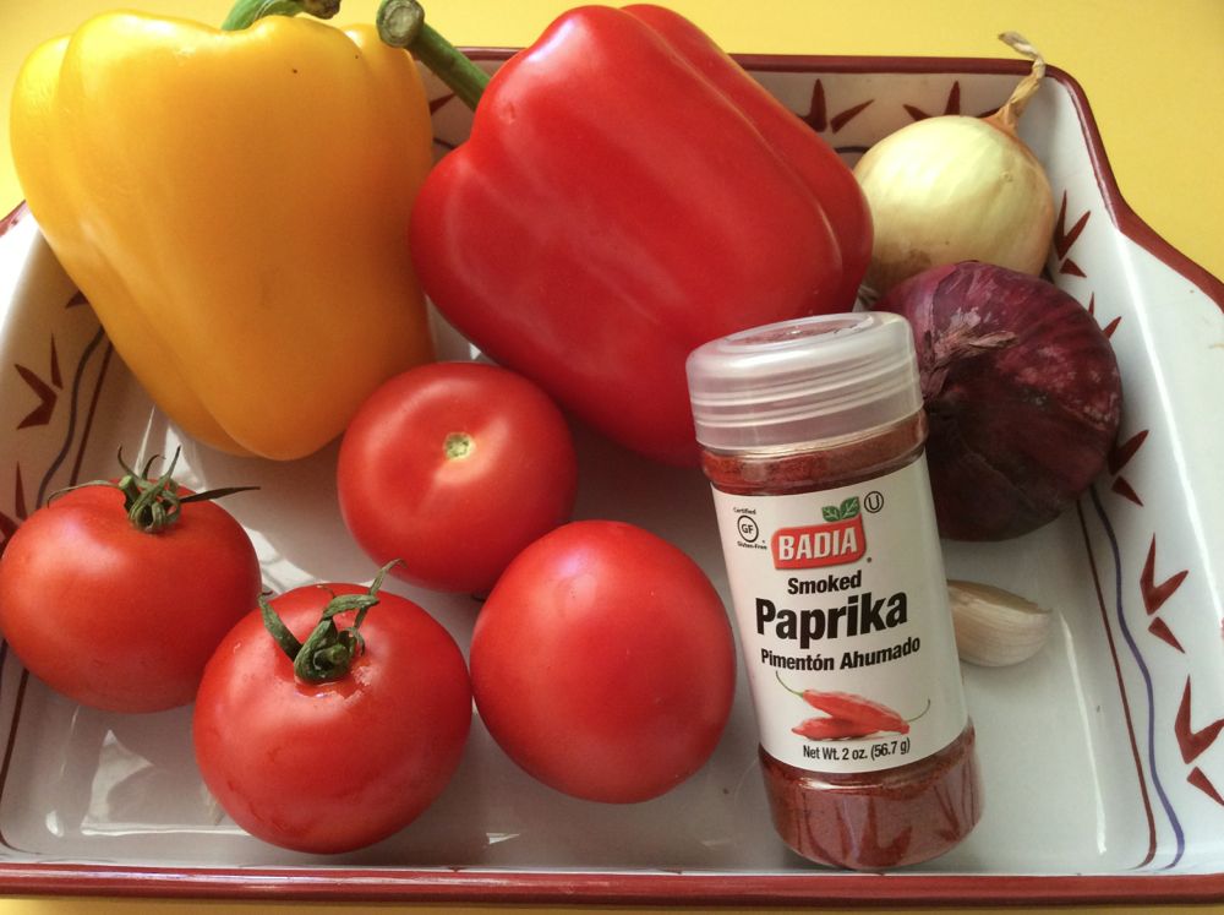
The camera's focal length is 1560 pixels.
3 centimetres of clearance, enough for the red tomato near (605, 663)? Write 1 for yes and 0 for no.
0
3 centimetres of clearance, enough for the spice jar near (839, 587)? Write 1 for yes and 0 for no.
0
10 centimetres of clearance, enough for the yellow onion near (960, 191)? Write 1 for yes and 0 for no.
1
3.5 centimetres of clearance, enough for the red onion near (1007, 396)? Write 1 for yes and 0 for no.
0
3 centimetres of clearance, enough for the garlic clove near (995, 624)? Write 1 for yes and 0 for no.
1
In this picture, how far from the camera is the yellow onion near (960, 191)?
It's roughly 0.381 metres from the lens.
